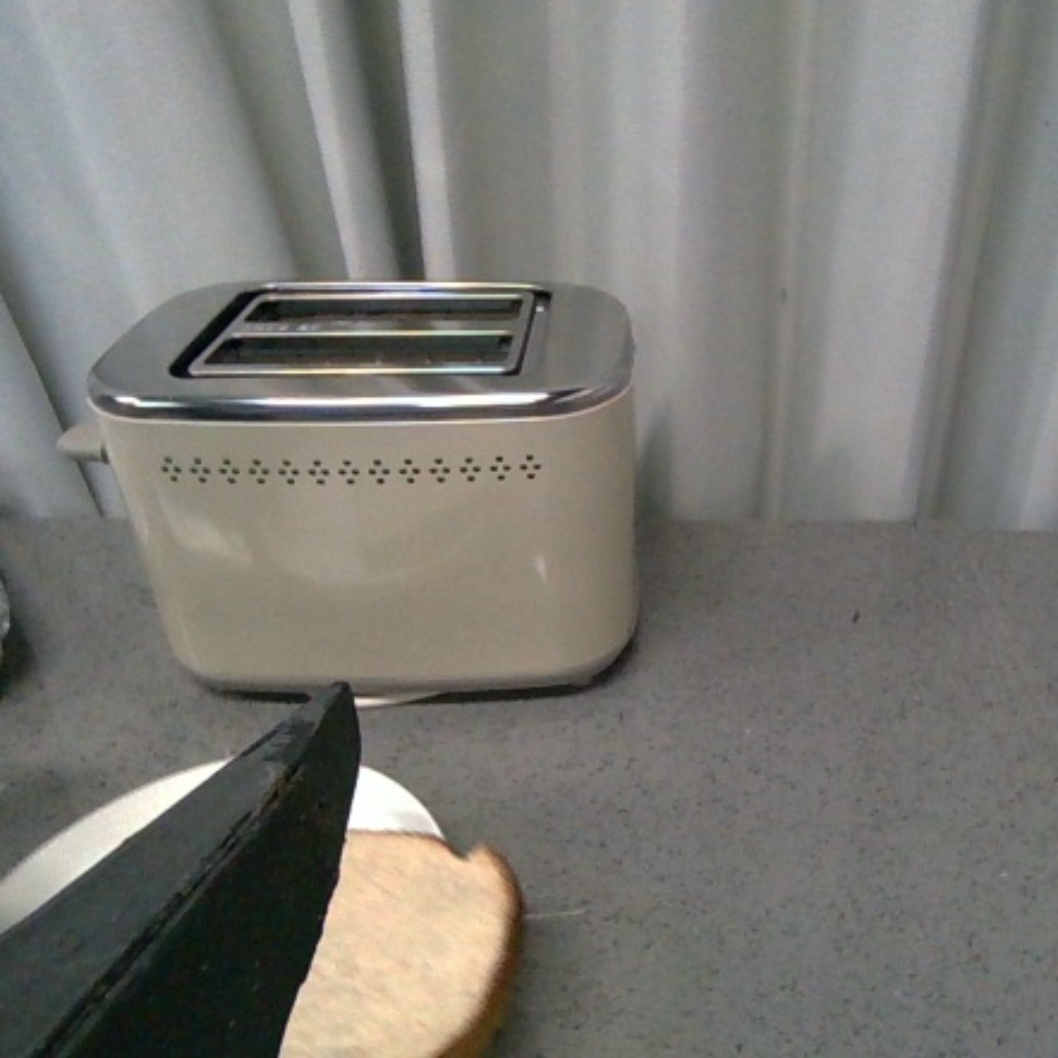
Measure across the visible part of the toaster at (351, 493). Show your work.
Physical size ≈ 23.7 cm
Endpoints: (123, 493), (633, 493)
Size in the image = 633 − 123 = 510 px
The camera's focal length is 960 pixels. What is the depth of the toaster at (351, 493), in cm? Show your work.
Distance = focal length × physical size / size in the image = 960 × 23.7 / 510 = 44.6 cm
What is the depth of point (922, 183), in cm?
55.0
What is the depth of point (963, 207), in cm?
56.3
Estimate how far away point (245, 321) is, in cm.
48.2
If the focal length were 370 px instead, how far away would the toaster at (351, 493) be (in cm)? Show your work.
Distance = focal length × physical size / size in the image = 370 × 23.7 / 510 = 17.2 cm
